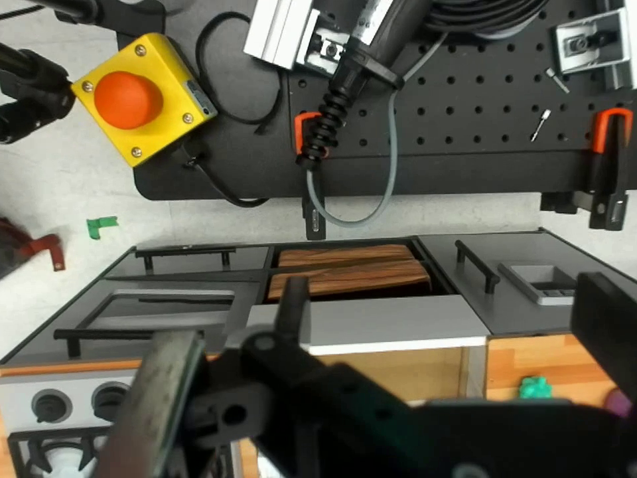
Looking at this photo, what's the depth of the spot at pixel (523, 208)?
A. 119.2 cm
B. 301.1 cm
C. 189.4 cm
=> A
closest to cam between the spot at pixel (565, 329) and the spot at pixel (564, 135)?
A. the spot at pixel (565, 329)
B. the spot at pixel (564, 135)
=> B
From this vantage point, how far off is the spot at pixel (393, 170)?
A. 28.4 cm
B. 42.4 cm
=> B
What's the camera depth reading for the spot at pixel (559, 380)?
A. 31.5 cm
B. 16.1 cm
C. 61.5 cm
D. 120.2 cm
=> C
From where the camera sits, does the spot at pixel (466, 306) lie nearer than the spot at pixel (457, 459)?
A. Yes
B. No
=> B
